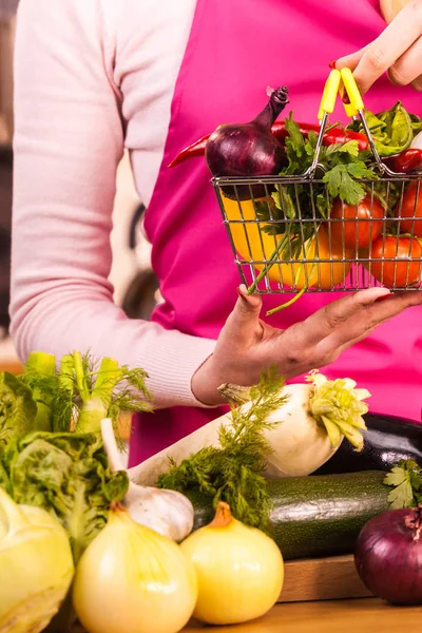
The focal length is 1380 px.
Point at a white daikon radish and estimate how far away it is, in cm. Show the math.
Position in the image: (292, 434)
Edges: (128, 472), (366, 408)
Size in the image = √((366 - 128)² + (472 - 408)²) = 246 px
Actual size ≈ 18.6 cm
Distance = focal length × actual size / size in the image = 1380 × 18.6 / 246 = 104.3 cm
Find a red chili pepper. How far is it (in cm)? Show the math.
Position in the image: (281, 134)
Edges: (171, 161), (363, 134)
Size in the image = √((363 - 171)² + (161 - 134)²) = 194 px
Actual size ≈ 14.5 cm
Distance = focal length × actual size / size in the image = 1380 × 14.5 / 194 = 103.1 cm
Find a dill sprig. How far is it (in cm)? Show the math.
Position in the image: (235, 456)
Edges: (214, 506), (273, 367)
Size in the image = √((273 - 214)² + (506 - 367)²) = 151 px
Actual size ≈ 10.7 cm
Distance = focal length × actual size / size in the image = 1380 × 10.7 / 151 = 97.8 cm
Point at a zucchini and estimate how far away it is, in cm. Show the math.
Position in the image: (317, 511)
Edges: (194, 525), (386, 502)
Size in the image = √((386 - 194)² + (525 - 502)²) = 193 px
Actual size ≈ 14.3 cm
Distance = focal length × actual size / size in the image = 1380 × 14.3 / 193 = 102.2 cm
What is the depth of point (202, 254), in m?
1.384
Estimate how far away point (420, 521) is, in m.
0.918
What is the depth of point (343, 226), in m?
1.005
